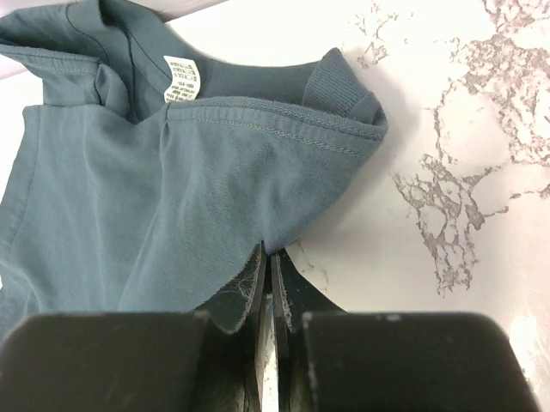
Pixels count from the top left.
The distance from the camera to the white tag at (179, 79) is 18.3 cm.
The white tag at (179, 79) and the surface at (86, 253) sit about 13.6 cm from each other.
The surface at (161, 236) and the surface at (412, 159) differ in depth, and the closer of them is the surface at (412, 159).
From the lens, the surface at (497, 258) is about 11.8 cm away.
The depth of the surface at (204, 188) is 15.7 cm.
